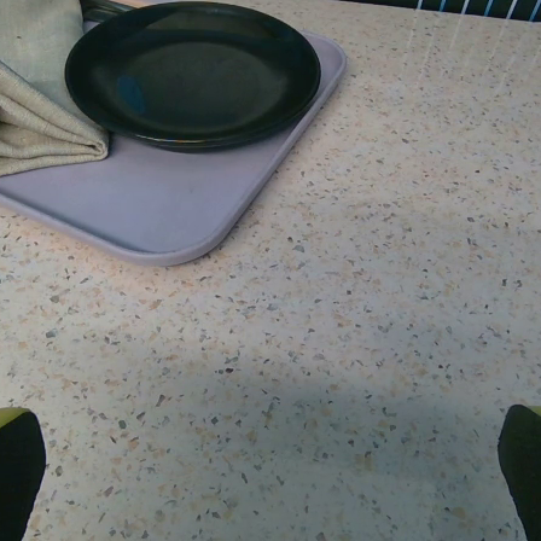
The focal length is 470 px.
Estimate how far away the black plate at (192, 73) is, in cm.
26.7
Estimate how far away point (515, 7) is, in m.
0.382
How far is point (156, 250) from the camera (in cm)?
21.4
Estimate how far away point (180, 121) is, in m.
0.259
